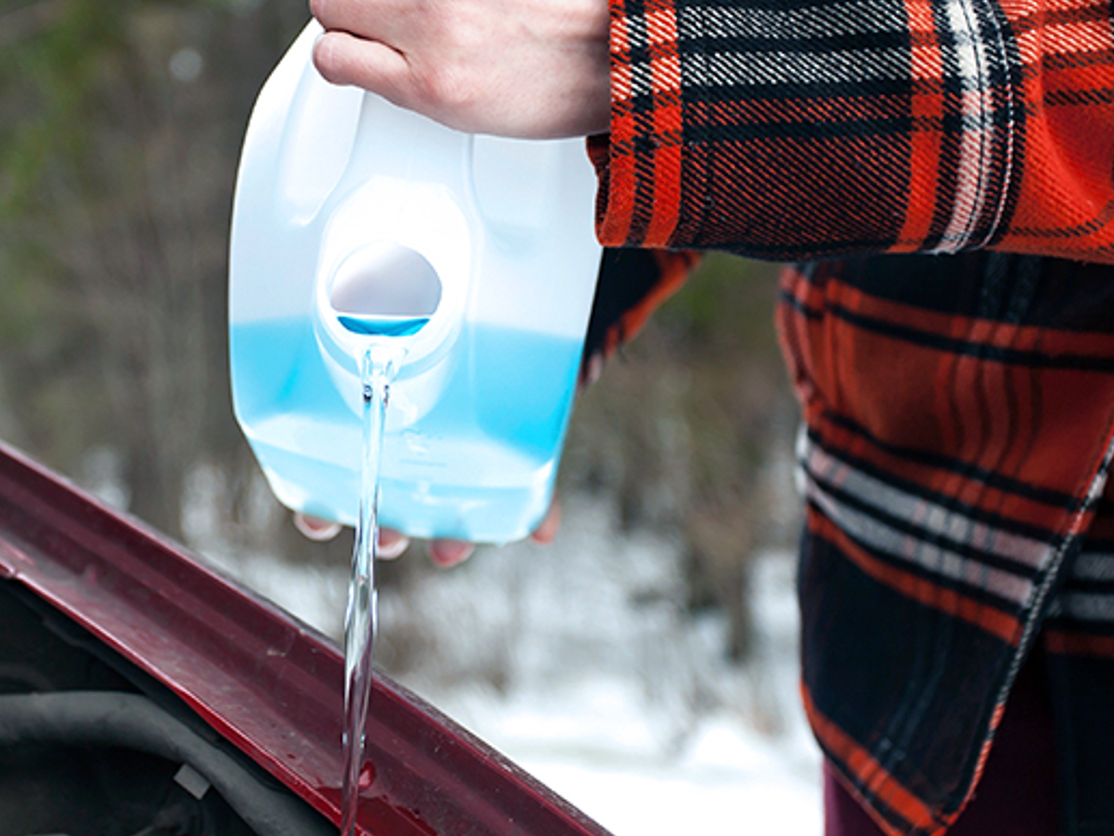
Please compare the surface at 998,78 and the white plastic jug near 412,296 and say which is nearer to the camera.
the surface at 998,78

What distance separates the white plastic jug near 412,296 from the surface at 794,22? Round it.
about 19 cm

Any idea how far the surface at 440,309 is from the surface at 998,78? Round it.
about 20 cm

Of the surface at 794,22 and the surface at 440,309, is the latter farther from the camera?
yep

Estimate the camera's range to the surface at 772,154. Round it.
about 38 cm

